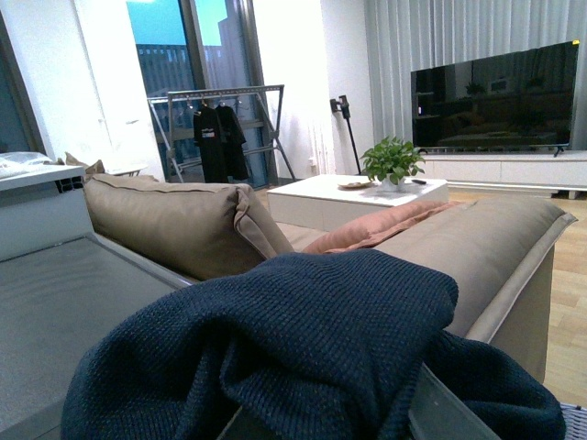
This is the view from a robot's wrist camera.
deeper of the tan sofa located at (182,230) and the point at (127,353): the tan sofa located at (182,230)
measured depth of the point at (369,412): 6.1 centimetres
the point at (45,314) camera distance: 35.8 centimetres
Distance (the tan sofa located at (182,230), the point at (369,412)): 67.1 centimetres
